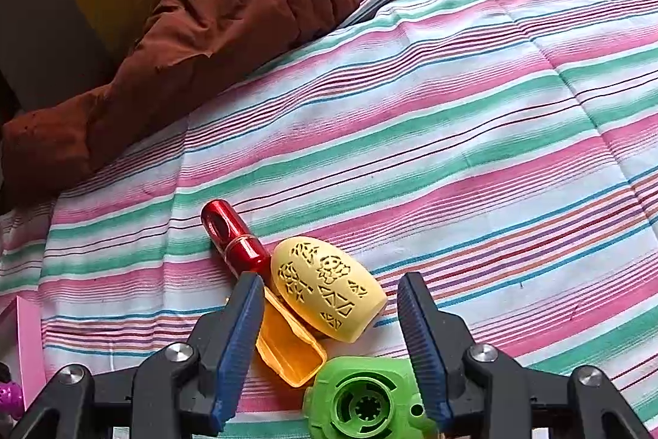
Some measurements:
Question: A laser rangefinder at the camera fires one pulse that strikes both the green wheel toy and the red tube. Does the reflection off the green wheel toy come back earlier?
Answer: Yes

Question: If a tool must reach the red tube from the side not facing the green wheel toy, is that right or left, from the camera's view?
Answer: Left

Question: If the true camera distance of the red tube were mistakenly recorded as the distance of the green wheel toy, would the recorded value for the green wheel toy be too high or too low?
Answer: Too high

